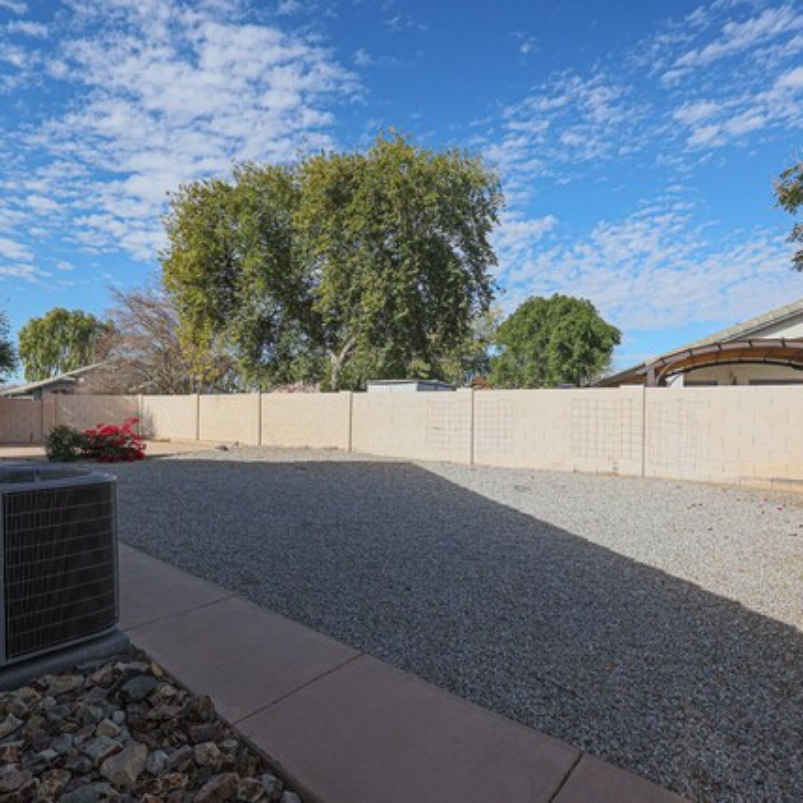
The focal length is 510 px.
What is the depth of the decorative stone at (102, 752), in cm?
183.4
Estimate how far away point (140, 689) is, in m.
2.168
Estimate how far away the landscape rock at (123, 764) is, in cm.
175.5
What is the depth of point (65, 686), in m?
2.182
